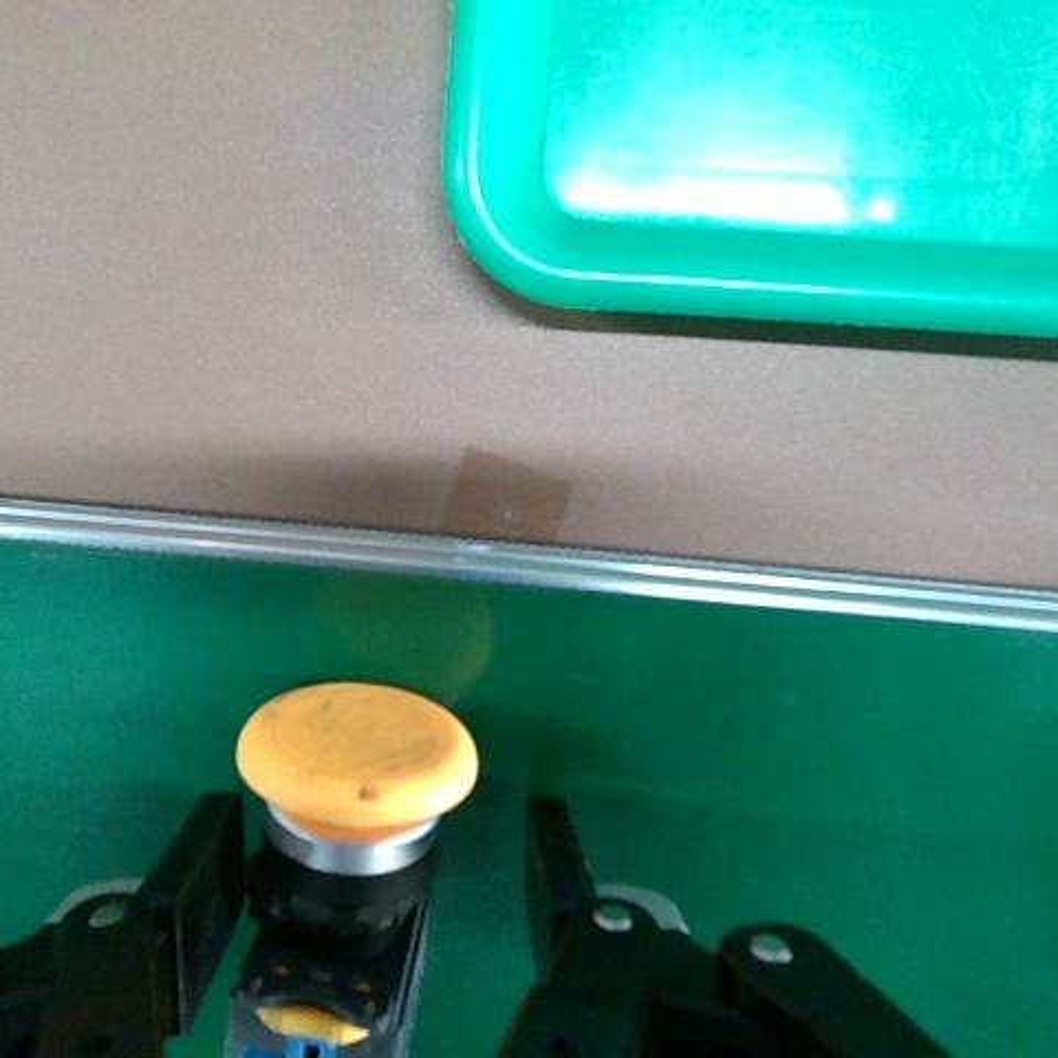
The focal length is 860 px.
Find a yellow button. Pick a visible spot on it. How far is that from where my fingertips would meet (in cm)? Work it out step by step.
Where the fingertips would meet: at (390, 843), depth: about 16.4 cm
Yellow button: at (360, 761), depth: about 13.2 cm
Ahead = object depth - fingertip depth = 13.2 - 16.4 = -3.2 cm
Right of the fingertips: about -0.3 cm
Down from the fingertips: about -2.4 cm
Straight-line distance = sqrt(ahead^2 + right^2 + down^2) = sqrt((-3.2)^2 + (-0.3)^2 + (-2.4)^2) = 4.0 cm
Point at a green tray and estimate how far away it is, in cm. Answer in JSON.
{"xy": [918, 164], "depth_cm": 19.3}
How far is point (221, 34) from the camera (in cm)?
20.3
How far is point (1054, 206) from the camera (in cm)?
19.1
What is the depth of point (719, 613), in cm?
14.8
